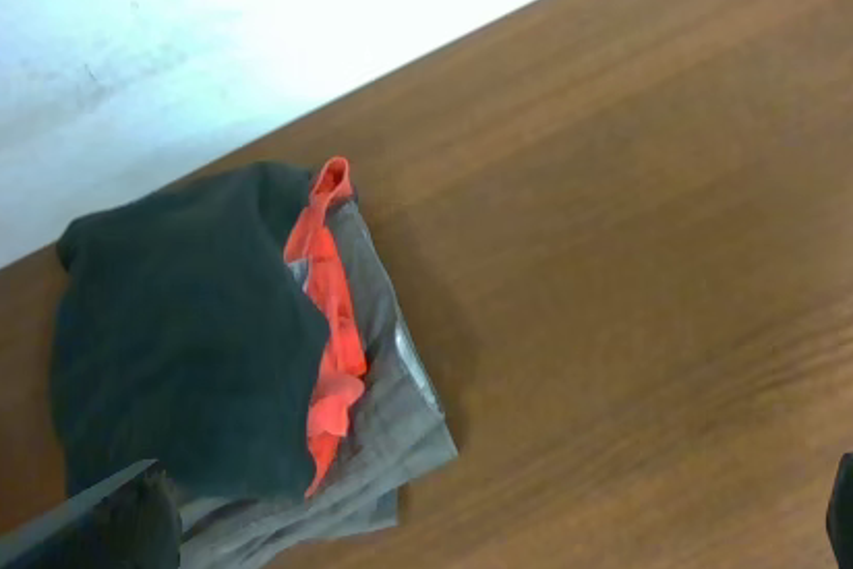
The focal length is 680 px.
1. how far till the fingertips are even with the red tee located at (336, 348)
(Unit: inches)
12.7 inches
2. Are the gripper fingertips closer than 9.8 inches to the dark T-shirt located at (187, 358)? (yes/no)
no
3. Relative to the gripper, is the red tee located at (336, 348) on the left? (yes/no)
yes
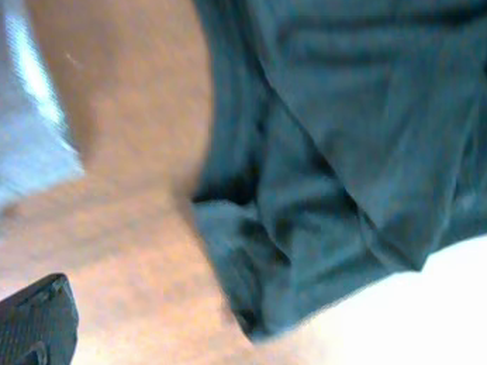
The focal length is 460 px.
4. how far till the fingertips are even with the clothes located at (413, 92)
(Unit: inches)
9.1 inches
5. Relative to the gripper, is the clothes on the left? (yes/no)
no
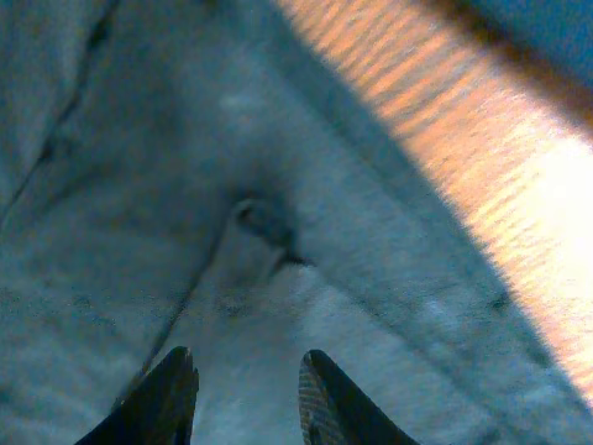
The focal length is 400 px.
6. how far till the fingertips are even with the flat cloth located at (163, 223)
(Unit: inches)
2.3 inches
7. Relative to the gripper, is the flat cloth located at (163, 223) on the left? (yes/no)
yes
